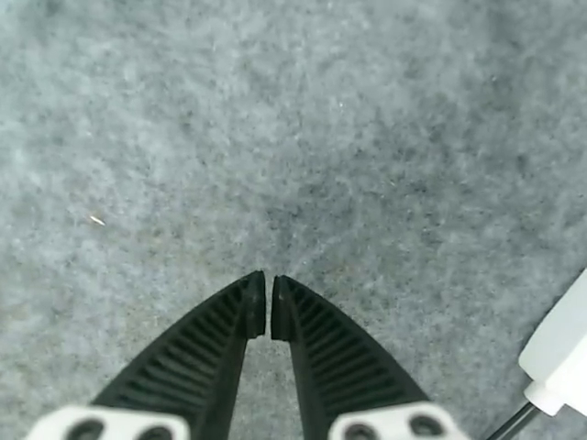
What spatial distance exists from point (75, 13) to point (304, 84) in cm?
6.7

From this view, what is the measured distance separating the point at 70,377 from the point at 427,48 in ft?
0.52

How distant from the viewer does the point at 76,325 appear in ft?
0.46

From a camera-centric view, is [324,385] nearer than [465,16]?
Yes

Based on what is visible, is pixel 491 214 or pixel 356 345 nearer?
pixel 356 345

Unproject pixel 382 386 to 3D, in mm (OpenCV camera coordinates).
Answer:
(19, 34, 85)

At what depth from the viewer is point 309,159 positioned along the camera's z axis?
130mm

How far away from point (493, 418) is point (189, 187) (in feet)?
0.46

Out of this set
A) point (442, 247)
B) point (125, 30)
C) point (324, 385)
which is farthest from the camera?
point (442, 247)

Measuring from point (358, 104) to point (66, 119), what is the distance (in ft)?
0.28

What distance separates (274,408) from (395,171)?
95 millimetres

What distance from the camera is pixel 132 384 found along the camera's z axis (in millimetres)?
83

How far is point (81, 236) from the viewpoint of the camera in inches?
5.21

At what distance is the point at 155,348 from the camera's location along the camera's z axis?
0.306ft

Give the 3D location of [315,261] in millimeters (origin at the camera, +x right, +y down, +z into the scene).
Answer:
(9, 15, 139)

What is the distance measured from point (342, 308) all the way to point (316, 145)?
0.06 meters

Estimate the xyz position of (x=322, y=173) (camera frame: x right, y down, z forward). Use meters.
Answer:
(0.010, -0.014, 0.131)

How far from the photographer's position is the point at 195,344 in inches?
3.77

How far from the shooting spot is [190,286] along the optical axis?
13.9cm

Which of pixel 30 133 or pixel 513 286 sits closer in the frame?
pixel 30 133

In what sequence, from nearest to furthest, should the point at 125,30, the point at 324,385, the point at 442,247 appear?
the point at 324,385 < the point at 125,30 < the point at 442,247

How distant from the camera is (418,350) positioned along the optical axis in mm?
149

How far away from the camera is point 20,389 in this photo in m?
0.14
